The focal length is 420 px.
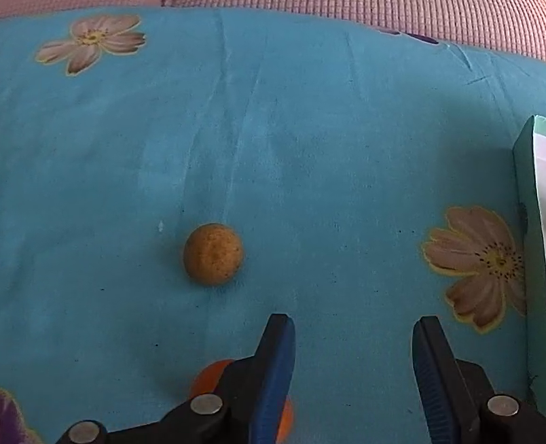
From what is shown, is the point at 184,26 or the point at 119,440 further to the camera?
the point at 184,26

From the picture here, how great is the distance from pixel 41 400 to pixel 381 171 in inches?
7.89

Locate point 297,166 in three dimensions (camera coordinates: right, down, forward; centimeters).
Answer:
(1.3, -2.9, 21.7)

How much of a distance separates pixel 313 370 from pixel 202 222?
85 millimetres

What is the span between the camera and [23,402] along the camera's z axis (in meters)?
0.140

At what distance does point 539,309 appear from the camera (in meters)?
0.152

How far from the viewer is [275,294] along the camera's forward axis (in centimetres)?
17.7

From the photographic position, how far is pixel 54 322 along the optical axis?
163 millimetres

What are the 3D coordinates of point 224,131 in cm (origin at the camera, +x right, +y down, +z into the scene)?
(-2.8, -5.0, 22.8)

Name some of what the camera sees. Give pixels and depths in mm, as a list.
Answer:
- small round tan fruit (213, 254): 168 mm
- blue flowered cloth (276, 157): 220 mm

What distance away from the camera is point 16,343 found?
156mm

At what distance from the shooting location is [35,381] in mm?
147

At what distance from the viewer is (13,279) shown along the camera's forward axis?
17.3 centimetres

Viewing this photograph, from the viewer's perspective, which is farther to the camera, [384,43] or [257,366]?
[384,43]

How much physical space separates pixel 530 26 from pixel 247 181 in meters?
0.371

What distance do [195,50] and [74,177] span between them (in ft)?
0.410

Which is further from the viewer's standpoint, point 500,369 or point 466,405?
point 500,369

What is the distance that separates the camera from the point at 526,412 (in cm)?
6.6
